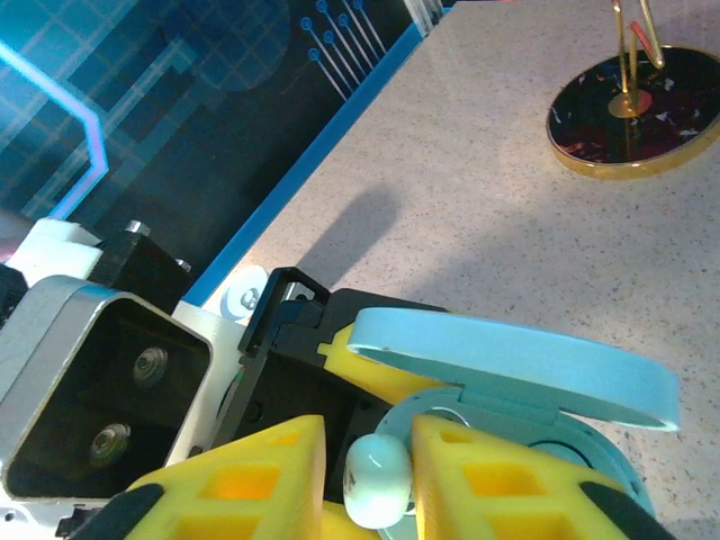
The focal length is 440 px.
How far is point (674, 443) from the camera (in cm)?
29.9
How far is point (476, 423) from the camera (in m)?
0.096
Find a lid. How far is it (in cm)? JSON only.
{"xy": [509, 362], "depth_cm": 6.5}
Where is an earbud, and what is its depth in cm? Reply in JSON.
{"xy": [378, 467], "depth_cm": 9.0}
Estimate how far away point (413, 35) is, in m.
0.766
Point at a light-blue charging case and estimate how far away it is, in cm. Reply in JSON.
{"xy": [560, 377], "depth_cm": 6.3}
